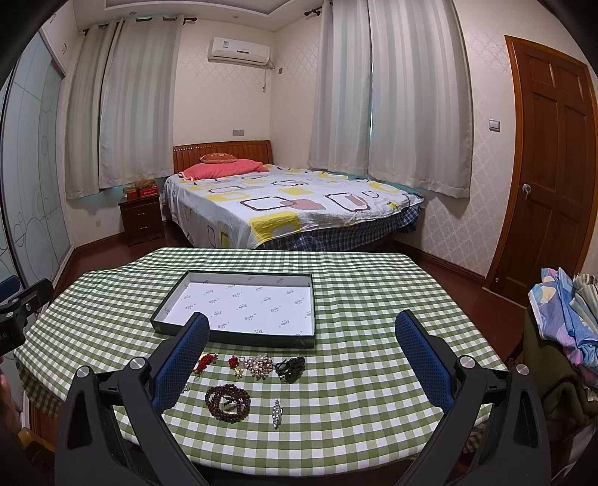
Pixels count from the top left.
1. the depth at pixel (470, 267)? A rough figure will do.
1.5 m
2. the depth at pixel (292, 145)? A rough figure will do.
2.7 m
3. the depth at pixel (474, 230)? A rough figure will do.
1.4 m
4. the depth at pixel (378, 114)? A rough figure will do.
1.7 m
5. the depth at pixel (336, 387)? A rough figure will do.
0.3 m
